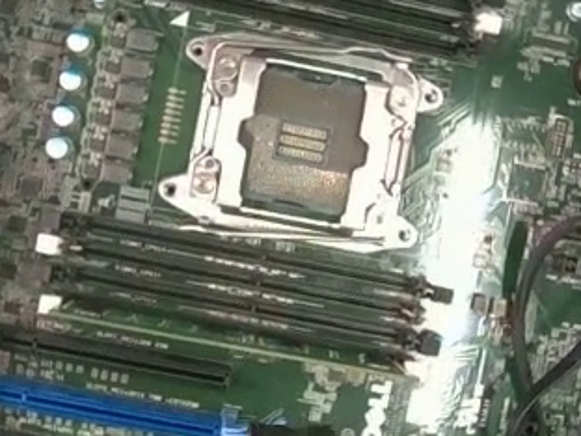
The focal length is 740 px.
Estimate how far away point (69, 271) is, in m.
0.28
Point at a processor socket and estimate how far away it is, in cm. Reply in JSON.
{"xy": [300, 153], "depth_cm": 28.9}
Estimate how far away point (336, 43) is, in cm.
29.1
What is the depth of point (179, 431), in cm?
28.2
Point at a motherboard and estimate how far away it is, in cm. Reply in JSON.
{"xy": [233, 153], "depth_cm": 28.3}
